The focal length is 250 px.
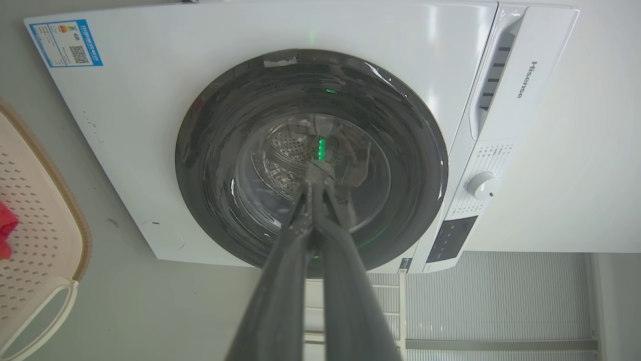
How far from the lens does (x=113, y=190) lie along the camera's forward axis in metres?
0.60

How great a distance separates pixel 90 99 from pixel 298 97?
1.296 ft

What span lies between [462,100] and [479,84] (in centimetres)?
3.1

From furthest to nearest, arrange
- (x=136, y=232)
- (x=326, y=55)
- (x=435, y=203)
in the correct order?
1. (x=136, y=232)
2. (x=435, y=203)
3. (x=326, y=55)

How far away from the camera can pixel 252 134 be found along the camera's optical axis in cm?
43.5

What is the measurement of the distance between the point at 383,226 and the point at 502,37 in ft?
1.24

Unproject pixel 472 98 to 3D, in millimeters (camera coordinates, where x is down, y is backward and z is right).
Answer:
(-121, -392, 248)

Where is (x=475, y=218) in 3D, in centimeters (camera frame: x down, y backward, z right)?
(10.9, -57.8, 37.1)

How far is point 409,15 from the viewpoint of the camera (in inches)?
12.68

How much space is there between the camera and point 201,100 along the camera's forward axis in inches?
15.07

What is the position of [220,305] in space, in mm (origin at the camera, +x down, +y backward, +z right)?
(628, -1151, -467)

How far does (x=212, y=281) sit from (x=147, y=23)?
1042 mm

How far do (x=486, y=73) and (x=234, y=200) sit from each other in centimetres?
49.9

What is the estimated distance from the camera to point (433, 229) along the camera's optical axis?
0.58 metres

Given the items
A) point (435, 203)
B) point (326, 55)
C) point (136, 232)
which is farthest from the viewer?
point (136, 232)

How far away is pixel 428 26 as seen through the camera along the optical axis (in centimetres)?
32.8

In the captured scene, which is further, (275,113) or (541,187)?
(541,187)

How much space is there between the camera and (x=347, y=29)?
336mm

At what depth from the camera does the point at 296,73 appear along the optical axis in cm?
35.0

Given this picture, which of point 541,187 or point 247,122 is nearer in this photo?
point 247,122

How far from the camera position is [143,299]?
2.259ft

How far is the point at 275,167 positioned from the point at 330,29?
28.9 centimetres

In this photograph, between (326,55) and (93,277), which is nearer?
(326,55)
